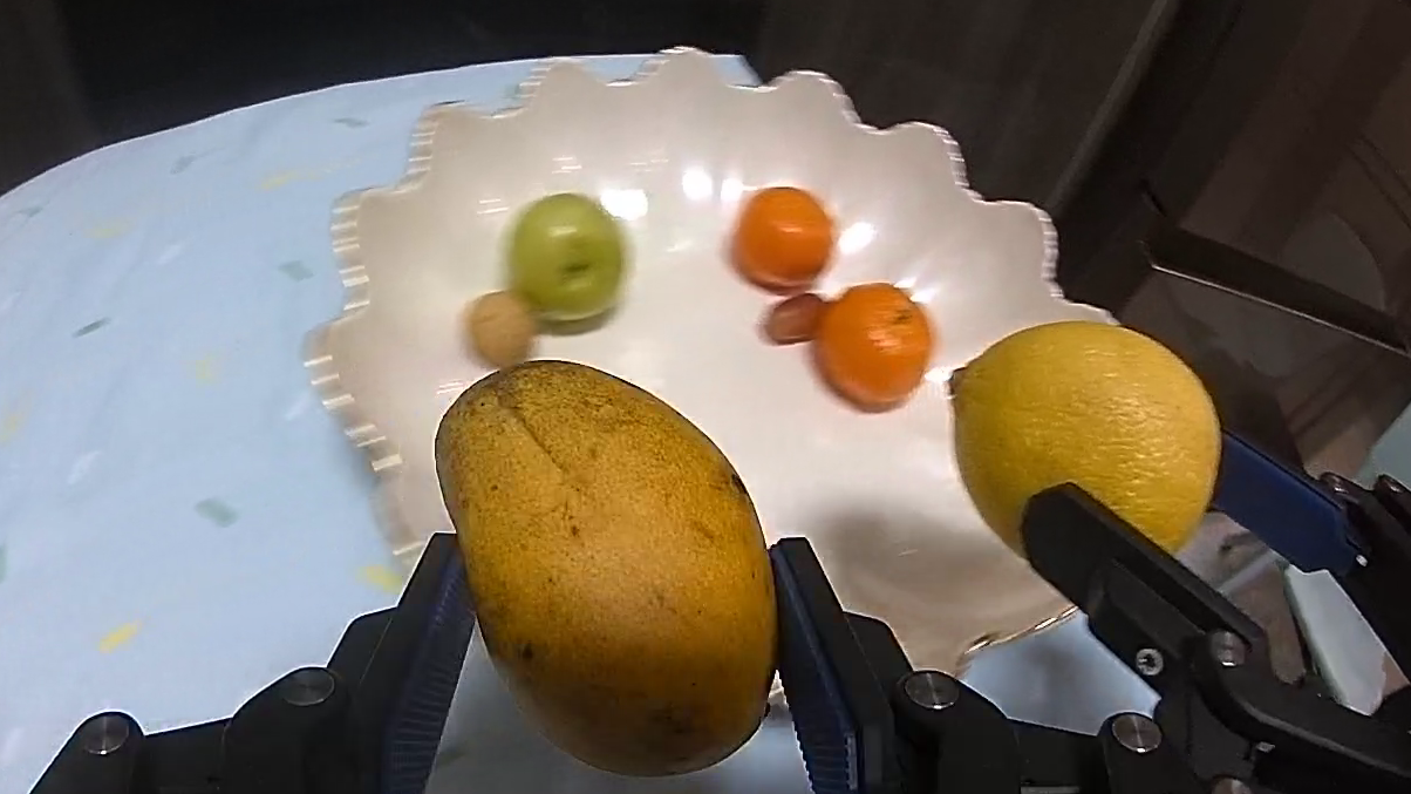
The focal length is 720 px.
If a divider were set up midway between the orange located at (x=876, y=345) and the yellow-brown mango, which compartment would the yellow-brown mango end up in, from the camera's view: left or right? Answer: left
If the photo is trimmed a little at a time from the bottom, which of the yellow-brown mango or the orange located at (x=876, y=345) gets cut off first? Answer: the yellow-brown mango
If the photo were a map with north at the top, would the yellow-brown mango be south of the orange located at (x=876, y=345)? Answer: yes
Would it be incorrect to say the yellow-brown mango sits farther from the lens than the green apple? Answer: yes
